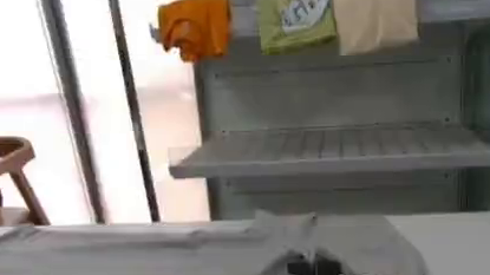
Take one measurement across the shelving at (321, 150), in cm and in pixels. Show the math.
Actual span ≈ 85.8 cm
Edge pixels: (190, 156), (487, 144)
Apparent span = √((487 − 190)² + (156 − 144)²) = 297 px
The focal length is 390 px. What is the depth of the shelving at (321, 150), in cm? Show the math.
Depth = focal length × actual span ÷ apparent span = 390 × 85.8 ÷ 297 = 112.7 cm
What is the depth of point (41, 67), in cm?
171.2
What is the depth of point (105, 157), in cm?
179.0
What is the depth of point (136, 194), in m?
1.821
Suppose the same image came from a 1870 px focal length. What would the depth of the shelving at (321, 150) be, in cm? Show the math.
Depth = focal length × actual span ÷ apparent span = 1870 × 85.8 ÷ 297 = 540.2 cm
